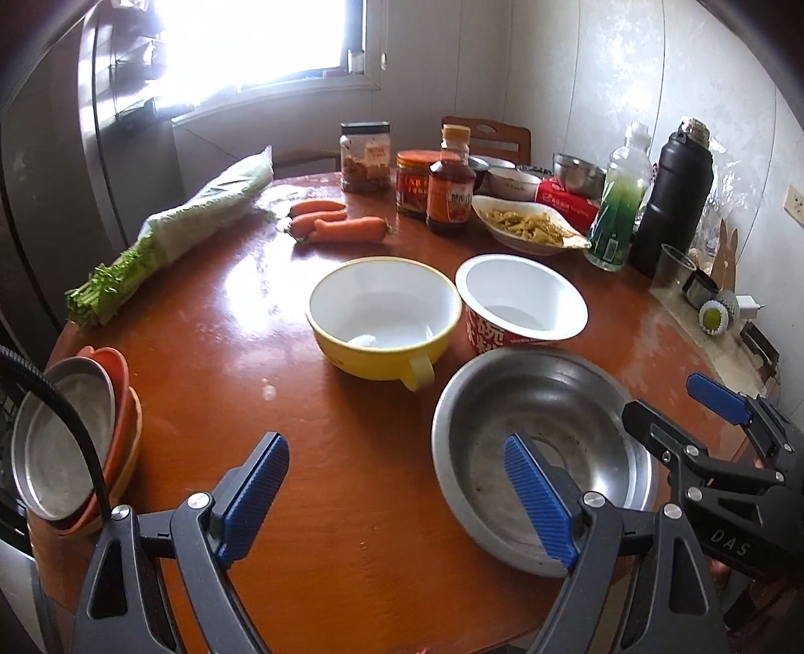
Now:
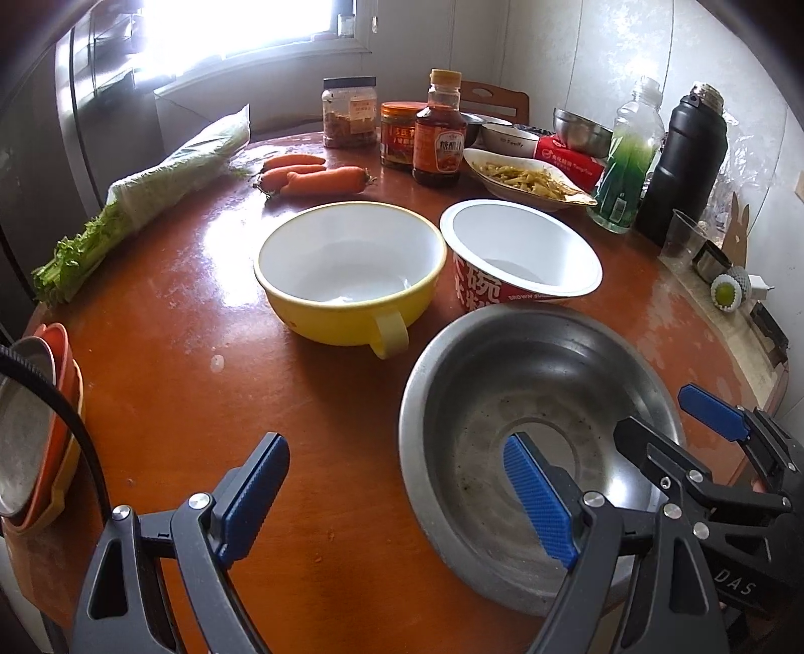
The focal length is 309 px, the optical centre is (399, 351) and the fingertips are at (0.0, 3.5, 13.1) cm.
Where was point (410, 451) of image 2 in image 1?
[441, 458]
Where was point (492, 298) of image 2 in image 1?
[497, 341]
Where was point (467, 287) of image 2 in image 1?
[477, 332]
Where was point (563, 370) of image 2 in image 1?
[555, 398]
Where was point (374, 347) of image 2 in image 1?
[405, 382]
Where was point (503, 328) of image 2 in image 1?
[507, 366]
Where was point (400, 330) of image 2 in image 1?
[428, 369]
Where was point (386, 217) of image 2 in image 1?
[409, 272]
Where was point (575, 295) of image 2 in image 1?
[563, 338]
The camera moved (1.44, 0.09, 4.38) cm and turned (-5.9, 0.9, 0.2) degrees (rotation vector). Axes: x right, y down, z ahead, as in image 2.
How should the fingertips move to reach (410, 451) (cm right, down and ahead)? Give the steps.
Same point in image 1: (441, 458)
Lens distortion: too large to triangulate
Depth by eye ≈ 10.1 cm
Right of the camera = (x - centre x) × depth / focal length = (410 - 399) × 10.1 / 309 = 0.4 cm
Down from the camera = (y - centre y) × depth / focal length = (451 - 351) × 10.1 / 309 = 3.3 cm
From the fingertips = (right, down, depth) - fingertips = (0.4, 3.3, 10.1) - (0.0, 3.5, 13.1) = (0.4, -0.2, -3.0) cm
Between the fingers? maybe
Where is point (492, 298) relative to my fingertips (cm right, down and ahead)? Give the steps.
Same point in image 1: (497, 341)
Lens distortion: too large to triangulate
Depth by eye ≈ 16.9 cm
Right of the camera ≈ 5.3 cm
Down from the camera ≈ -3.1 cm
From the fingertips = (right, down, depth) - fingertips = (5.3, -3.1, 16.9) - (0.0, 3.5, 13.1) = (5.3, -6.6, 3.8) cm
Between the fingers? no
